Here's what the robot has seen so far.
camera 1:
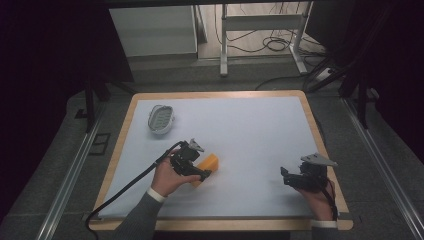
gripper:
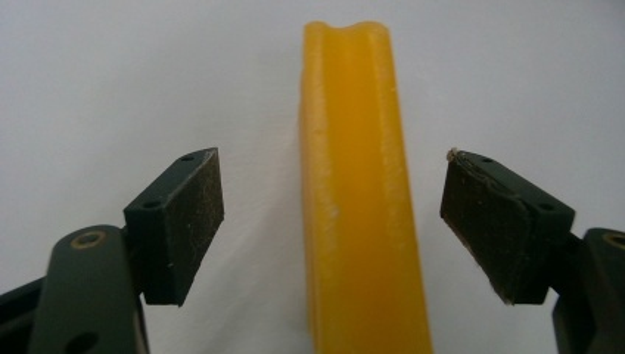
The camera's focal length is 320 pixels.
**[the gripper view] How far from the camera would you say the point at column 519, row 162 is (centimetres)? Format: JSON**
{"answer_cm": 17.1}

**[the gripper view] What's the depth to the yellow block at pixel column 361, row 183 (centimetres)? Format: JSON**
{"answer_cm": 9.2}

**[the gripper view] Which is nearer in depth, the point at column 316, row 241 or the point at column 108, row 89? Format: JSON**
{"answer": "point at column 316, row 241"}

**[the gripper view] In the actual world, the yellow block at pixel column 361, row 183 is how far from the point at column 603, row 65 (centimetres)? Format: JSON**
{"answer_cm": 19.9}

